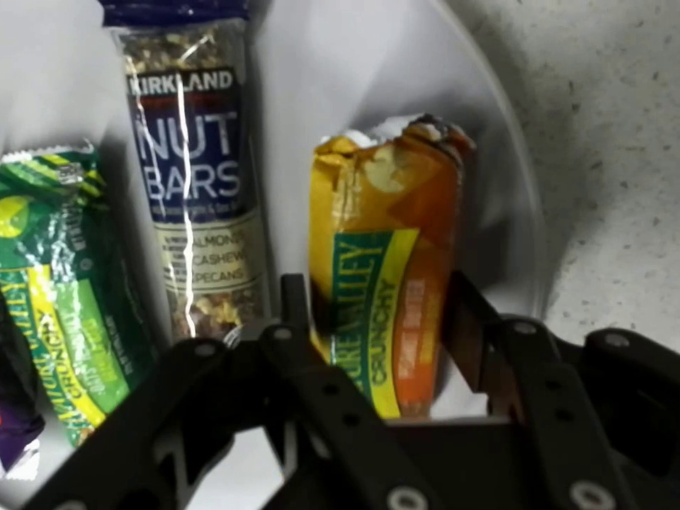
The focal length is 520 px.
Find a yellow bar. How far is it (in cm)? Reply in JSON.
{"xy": [387, 206], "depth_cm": 13.6}
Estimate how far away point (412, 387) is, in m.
0.158
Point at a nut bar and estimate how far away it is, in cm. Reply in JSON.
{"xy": [192, 170], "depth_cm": 15.5}
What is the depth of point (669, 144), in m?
0.157
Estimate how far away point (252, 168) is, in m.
0.166
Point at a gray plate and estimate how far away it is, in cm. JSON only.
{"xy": [40, 78], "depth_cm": 17.0}
